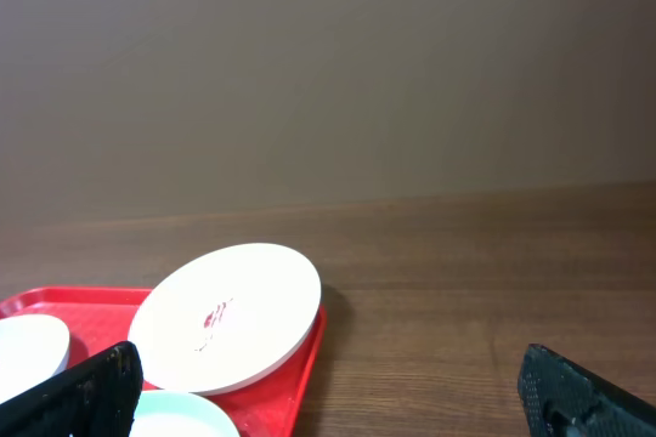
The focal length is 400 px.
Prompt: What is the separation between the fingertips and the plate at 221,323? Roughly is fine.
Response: approx. 0.32 meters

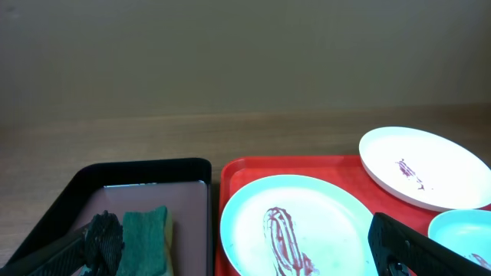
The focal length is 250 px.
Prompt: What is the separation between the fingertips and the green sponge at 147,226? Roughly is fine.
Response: approx. 0.21 meters

